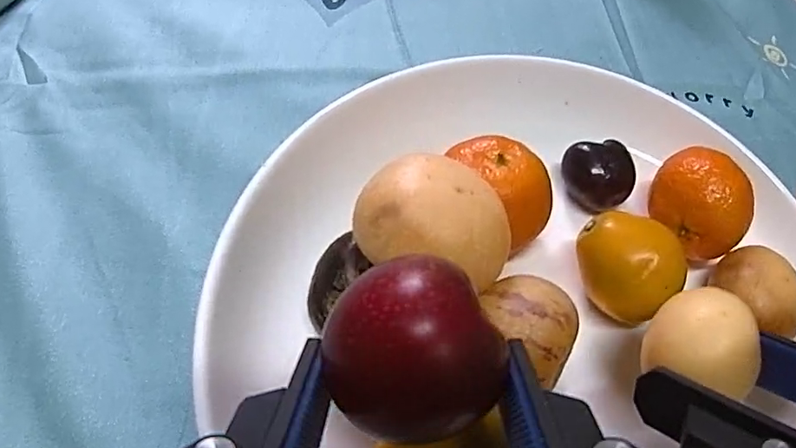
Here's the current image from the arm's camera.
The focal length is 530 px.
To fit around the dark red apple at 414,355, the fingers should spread 0.036 m.
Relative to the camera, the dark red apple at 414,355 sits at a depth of 0.098 m.
